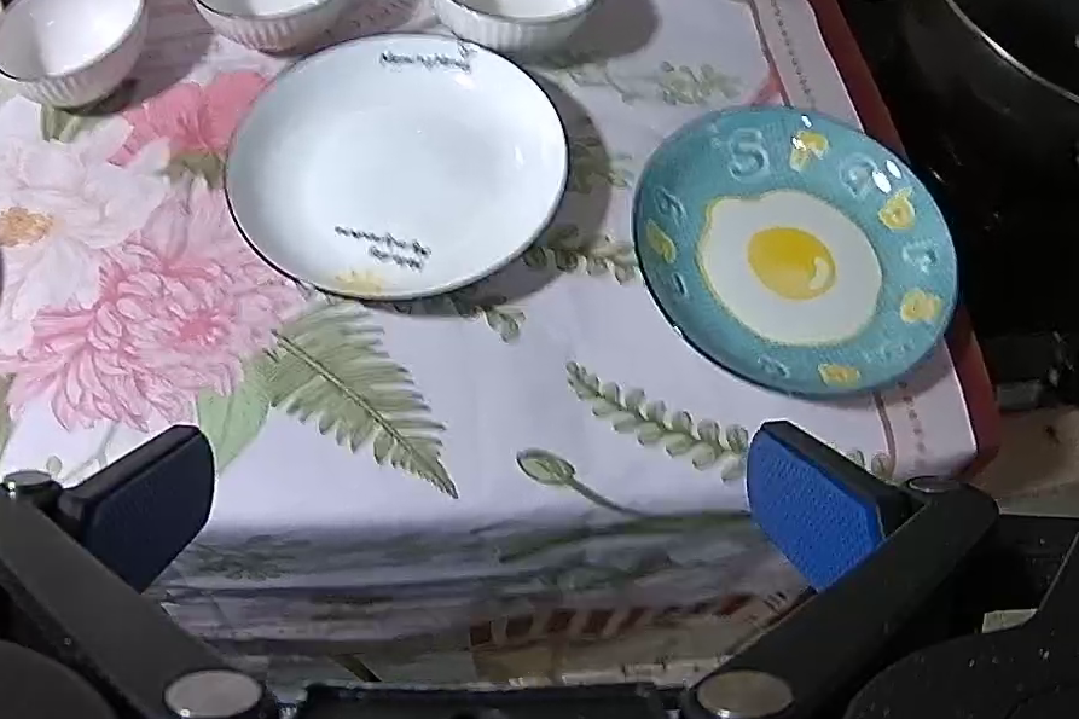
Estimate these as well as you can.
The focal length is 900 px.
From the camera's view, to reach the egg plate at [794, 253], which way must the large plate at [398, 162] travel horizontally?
Right
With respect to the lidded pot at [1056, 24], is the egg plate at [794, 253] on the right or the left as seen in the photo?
Left
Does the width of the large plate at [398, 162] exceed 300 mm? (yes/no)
No
